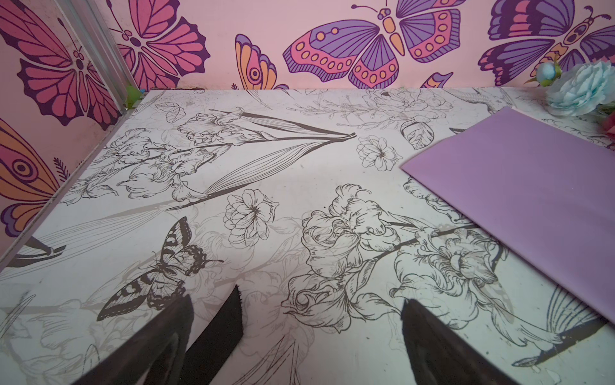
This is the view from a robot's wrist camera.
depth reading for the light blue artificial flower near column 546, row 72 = 34.7 cm.
